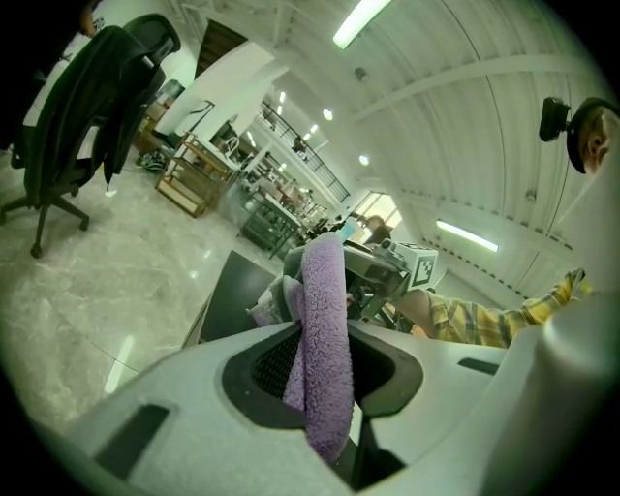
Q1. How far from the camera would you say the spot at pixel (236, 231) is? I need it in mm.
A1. 2212 millimetres.

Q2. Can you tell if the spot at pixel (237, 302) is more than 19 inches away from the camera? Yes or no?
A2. No.

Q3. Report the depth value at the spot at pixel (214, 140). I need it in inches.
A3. 79.2 inches.

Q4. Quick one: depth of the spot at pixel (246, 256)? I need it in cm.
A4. 188.2 centimetres.

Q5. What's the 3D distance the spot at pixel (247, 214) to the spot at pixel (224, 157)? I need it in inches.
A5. 38.6 inches.

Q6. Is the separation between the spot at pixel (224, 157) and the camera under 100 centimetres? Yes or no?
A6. No.

